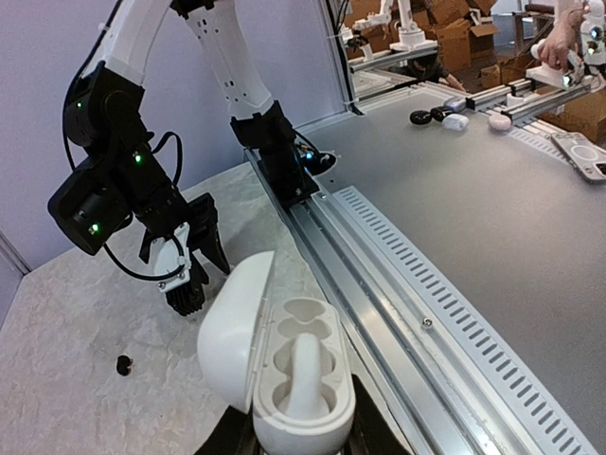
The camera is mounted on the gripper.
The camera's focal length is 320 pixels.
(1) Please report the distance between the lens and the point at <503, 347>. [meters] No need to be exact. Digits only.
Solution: 0.25
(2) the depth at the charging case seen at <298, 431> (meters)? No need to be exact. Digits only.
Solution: 0.06
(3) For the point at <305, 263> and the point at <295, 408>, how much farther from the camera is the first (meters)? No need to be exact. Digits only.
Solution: 0.35
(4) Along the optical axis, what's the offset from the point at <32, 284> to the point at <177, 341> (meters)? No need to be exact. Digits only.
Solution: -0.22
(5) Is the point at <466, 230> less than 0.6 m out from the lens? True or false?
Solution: True.
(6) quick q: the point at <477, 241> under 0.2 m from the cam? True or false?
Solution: False.
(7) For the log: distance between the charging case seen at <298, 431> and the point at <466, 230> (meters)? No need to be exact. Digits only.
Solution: 0.39
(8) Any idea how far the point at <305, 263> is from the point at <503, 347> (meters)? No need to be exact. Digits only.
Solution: 0.26
